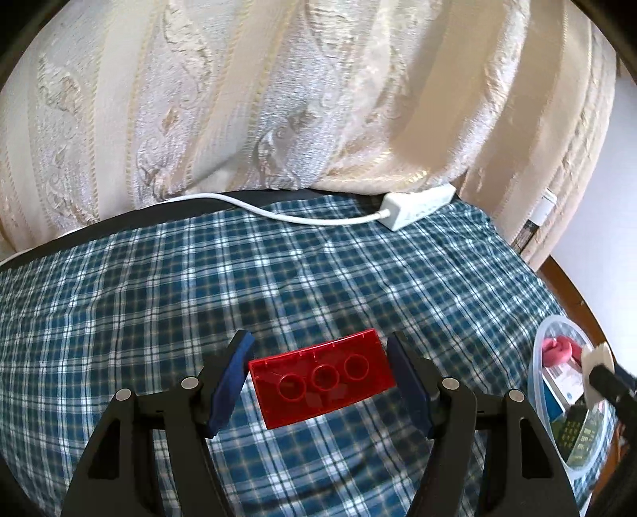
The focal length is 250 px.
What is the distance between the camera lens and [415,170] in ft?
0.956

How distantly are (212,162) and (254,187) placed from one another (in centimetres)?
7.2

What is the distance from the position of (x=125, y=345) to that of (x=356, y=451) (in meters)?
0.203

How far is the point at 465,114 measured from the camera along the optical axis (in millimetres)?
221

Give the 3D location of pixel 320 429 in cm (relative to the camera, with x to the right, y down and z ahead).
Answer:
(0.1, 11.1, 14.5)

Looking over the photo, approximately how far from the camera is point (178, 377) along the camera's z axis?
0.151 meters

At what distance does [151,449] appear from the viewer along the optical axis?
50mm

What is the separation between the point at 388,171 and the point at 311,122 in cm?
14.1

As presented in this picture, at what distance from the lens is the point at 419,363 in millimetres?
86

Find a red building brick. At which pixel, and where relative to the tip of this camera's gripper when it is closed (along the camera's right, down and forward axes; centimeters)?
(321, 383), offset (0.1, 1.7, -2.6)

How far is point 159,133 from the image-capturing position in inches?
8.07

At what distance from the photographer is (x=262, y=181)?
301mm

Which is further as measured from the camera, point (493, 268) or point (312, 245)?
point (493, 268)

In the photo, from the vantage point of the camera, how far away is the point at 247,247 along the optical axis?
25.6cm

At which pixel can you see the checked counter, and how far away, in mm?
(279, 278), 233 mm

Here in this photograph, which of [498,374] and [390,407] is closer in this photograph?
[390,407]

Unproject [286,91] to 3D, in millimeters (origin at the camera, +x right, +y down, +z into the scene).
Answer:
(-30, -164, 180)

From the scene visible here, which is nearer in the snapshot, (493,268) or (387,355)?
(387,355)
